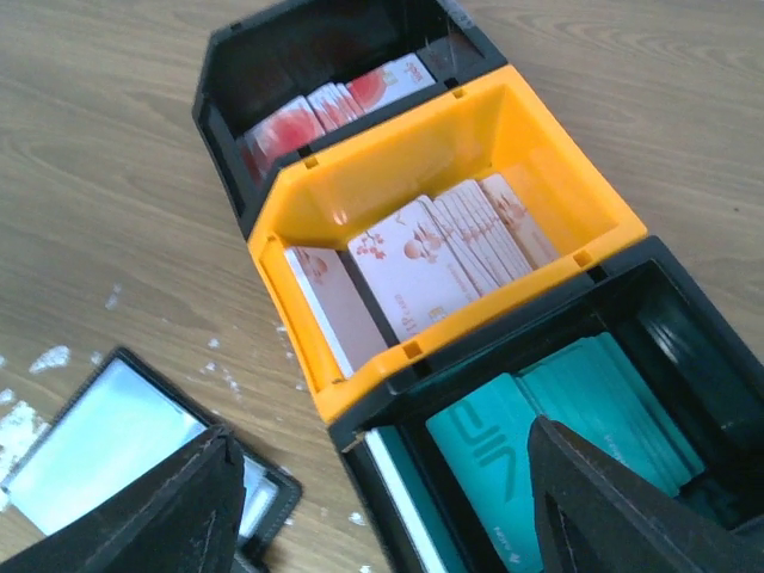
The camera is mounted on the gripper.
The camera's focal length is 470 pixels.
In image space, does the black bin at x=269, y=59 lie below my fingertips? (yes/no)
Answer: no
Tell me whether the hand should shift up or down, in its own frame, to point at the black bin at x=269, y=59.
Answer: up
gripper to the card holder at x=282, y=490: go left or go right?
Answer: left
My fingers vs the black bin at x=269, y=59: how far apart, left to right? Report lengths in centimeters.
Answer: 7.9 centimeters to the left
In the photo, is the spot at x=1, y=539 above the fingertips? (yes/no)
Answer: no
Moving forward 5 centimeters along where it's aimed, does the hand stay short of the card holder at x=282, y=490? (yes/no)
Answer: yes
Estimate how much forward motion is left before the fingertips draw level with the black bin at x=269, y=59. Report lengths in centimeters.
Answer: approx. 28.1 centimeters
